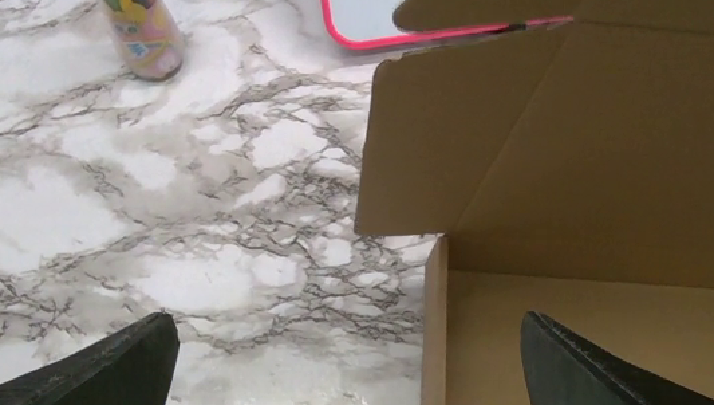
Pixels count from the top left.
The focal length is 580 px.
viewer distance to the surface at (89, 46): 0.49 m
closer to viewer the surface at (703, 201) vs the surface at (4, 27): The surface at (703, 201)
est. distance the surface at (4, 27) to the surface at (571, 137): 0.48 m
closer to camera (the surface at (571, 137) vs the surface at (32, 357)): The surface at (571, 137)
